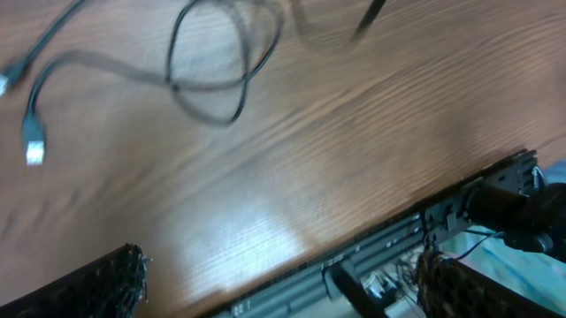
Q1. lateral delta fingertips to the plug located at (32, 127)
A1. left by 24.4 centimeters

Q2. How far should the end effector advance along its axis to be level with the plug located at (32, 127)?
A2. 18.9 centimeters

